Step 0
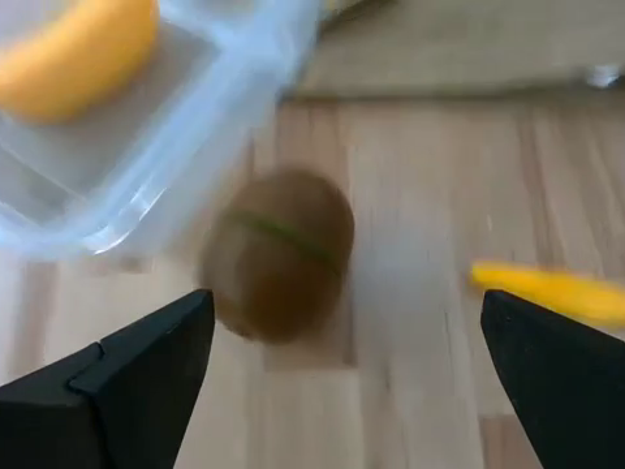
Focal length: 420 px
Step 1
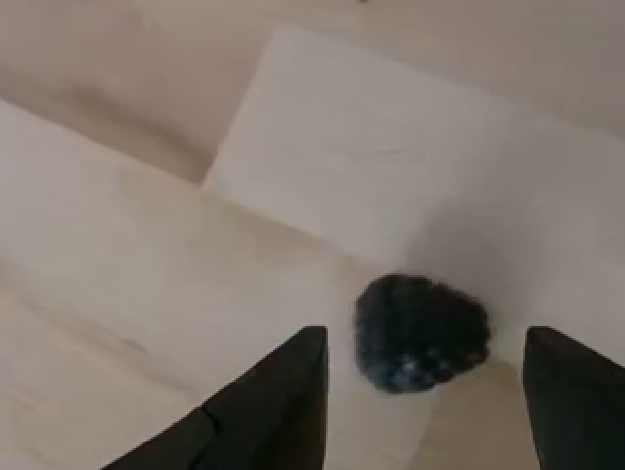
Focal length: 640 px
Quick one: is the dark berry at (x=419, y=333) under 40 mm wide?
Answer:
Yes.
